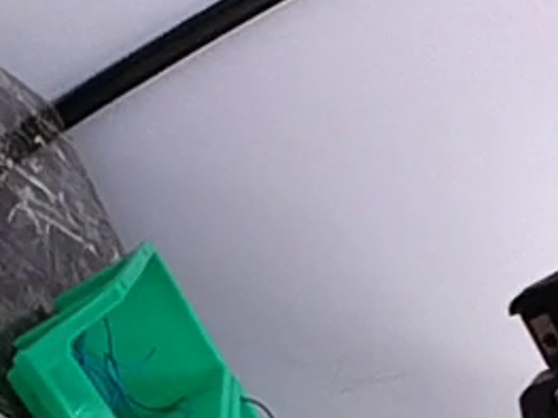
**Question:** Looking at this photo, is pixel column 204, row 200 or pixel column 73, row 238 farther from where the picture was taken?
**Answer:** pixel column 204, row 200

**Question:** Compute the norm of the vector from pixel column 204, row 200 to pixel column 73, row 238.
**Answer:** 251 mm

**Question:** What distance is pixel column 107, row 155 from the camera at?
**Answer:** 890 mm

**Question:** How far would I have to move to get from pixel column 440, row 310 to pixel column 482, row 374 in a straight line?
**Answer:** 83 mm

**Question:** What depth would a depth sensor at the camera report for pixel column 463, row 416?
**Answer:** 744 mm

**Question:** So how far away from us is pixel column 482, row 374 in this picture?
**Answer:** 752 mm

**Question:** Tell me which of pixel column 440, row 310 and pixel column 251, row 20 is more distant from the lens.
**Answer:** pixel column 251, row 20

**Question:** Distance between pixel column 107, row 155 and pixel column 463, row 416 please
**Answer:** 523 mm

